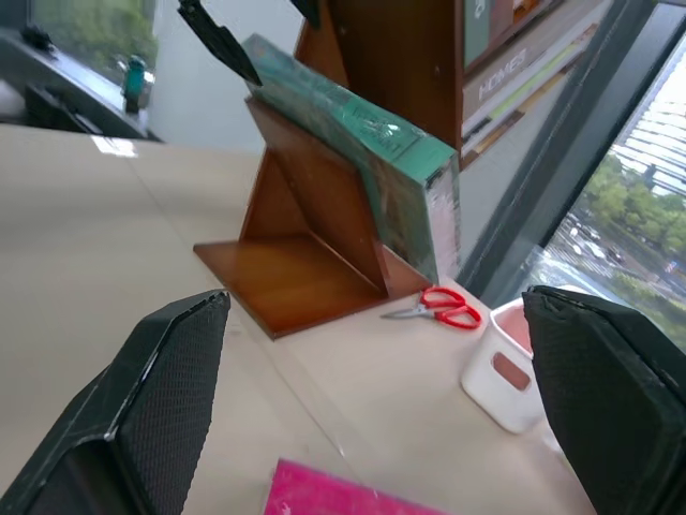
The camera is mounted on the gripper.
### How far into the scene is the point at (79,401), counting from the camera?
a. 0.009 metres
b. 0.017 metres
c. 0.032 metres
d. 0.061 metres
d.

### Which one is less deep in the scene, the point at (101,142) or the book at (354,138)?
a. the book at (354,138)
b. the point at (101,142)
a.

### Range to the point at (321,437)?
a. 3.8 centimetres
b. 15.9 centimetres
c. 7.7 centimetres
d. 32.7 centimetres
d.

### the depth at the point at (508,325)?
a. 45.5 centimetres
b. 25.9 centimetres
a.

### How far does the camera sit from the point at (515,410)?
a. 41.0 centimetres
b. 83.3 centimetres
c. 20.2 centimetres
a.

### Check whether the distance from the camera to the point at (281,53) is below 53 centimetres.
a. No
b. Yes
b.

